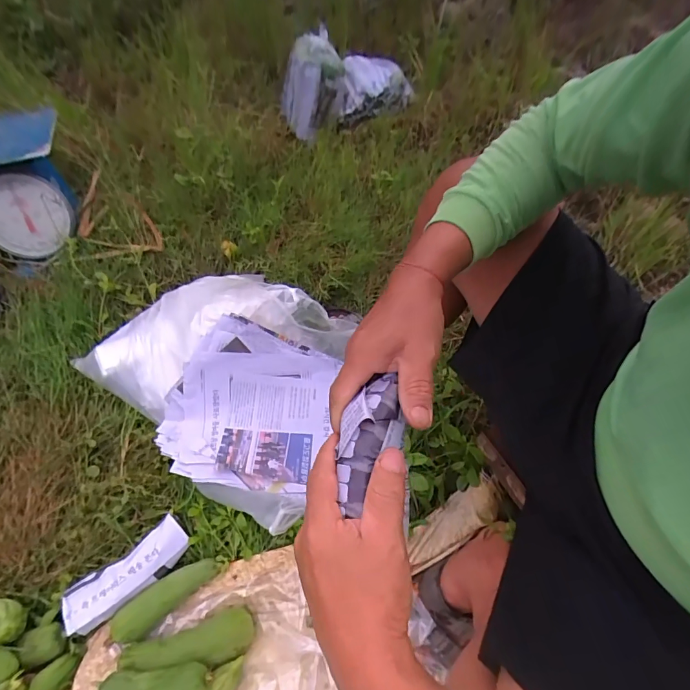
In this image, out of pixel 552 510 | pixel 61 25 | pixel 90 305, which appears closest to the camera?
pixel 552 510

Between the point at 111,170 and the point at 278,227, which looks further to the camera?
the point at 111,170

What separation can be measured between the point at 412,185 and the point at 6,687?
1259mm

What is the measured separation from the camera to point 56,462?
0.688m

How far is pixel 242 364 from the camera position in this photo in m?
0.731

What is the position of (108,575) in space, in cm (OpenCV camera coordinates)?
(-35.7, 34.7, 58.8)

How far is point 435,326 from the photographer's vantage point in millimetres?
323

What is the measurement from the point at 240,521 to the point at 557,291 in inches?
22.66

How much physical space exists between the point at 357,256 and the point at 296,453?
1.740 ft

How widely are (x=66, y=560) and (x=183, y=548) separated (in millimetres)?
202

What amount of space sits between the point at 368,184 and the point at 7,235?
96.1 centimetres

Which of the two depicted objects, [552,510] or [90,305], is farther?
[90,305]

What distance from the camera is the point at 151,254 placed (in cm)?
98.0

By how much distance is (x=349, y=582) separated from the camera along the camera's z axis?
0.251 m

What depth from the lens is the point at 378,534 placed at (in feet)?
0.877

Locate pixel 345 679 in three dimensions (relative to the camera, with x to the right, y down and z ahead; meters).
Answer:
(0.001, 0.203, 0.237)

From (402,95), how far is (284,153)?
57.2 centimetres

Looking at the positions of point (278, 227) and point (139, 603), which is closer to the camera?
point (139, 603)

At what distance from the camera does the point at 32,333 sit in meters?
0.823

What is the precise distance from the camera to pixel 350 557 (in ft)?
0.850

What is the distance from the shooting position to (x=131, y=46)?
1273 millimetres

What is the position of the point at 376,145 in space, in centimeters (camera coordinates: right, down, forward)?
(10.3, -64.2, 125.7)

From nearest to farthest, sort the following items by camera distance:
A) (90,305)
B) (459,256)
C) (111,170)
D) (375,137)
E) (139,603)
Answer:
(459,256) < (139,603) < (90,305) < (111,170) < (375,137)
